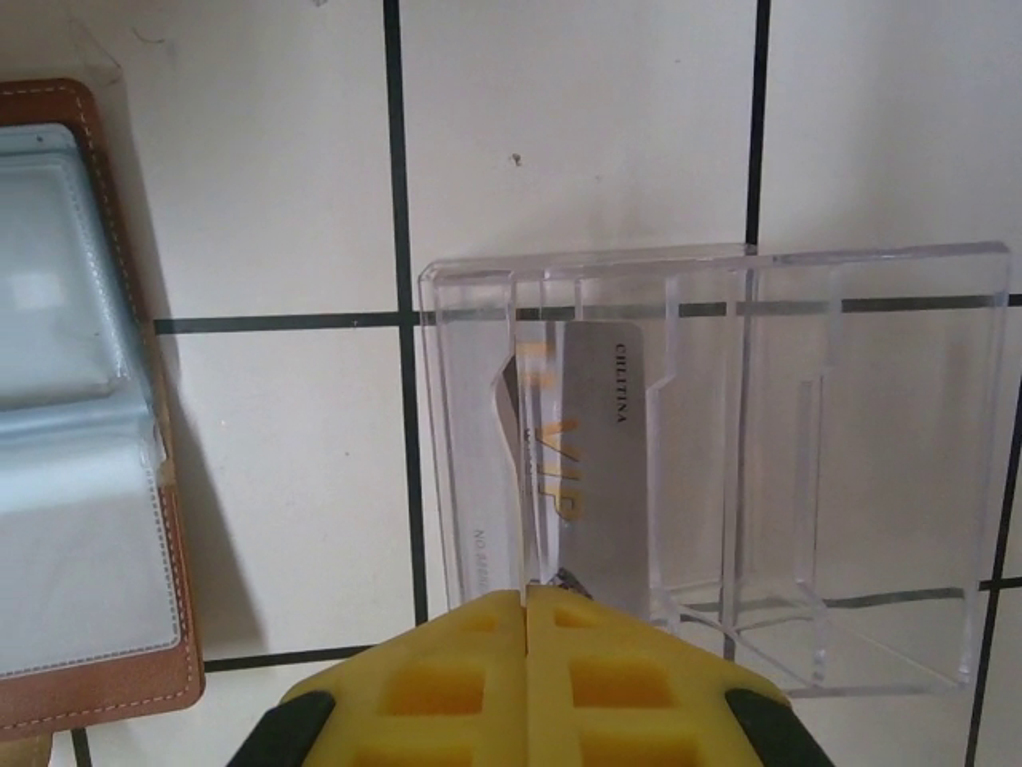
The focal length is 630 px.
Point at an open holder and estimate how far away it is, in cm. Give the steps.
Position in the image: (80, 480)
Edges: (102, 130), (102, 721)
Size in pixels = 721 − 130 = 591 px
Real size ≈ 14.7 cm
Depth = focal length × real size ÷ size in pixels = 630 × 14.7 ÷ 591 = 15.7 cm
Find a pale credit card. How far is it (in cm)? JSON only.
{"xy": [604, 464], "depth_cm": 12.7}
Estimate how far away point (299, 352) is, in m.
0.17
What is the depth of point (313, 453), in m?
0.18
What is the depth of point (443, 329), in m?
0.17
